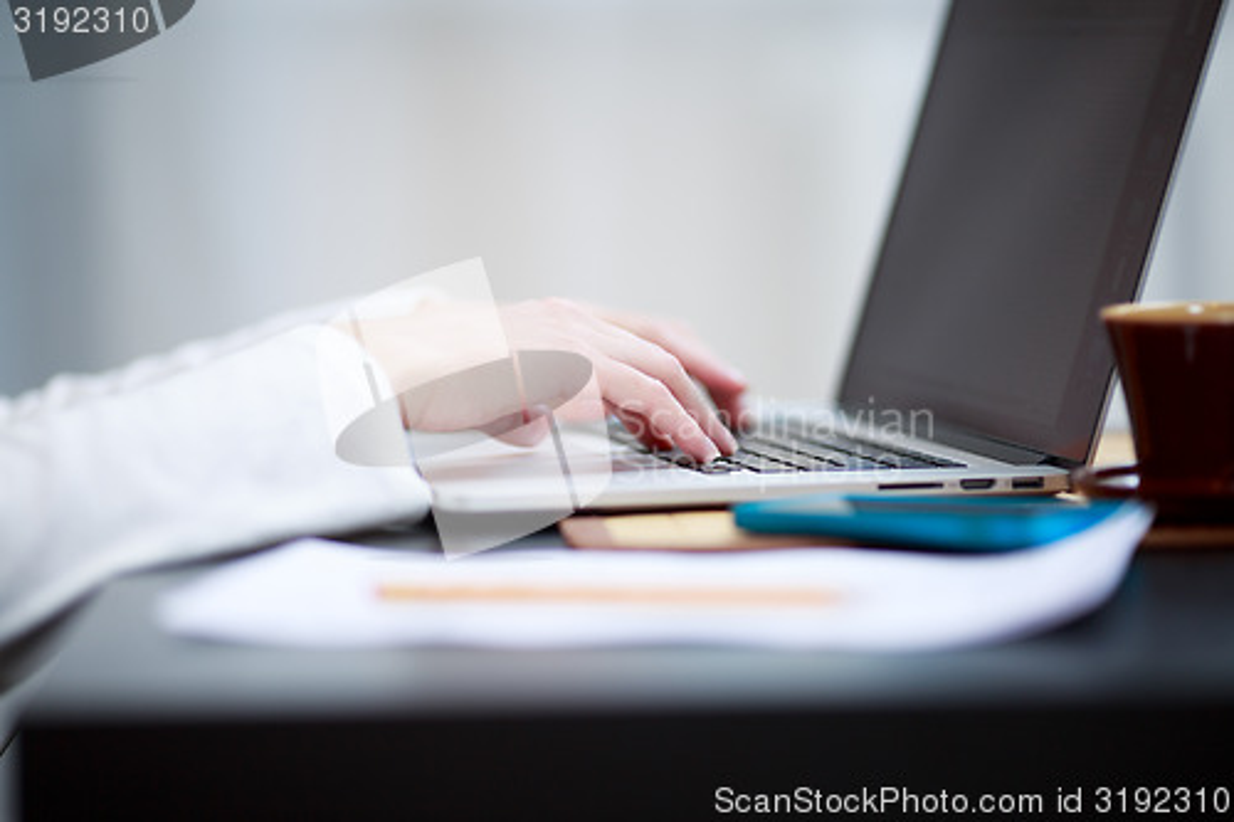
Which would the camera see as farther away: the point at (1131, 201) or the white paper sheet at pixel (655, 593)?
point at (1131, 201)

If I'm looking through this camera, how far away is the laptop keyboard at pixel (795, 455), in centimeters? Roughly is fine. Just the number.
85

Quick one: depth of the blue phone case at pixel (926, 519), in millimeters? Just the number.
630

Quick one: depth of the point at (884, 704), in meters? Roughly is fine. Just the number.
0.52

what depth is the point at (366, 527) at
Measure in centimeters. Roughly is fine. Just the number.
71

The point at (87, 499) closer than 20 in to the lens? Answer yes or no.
No

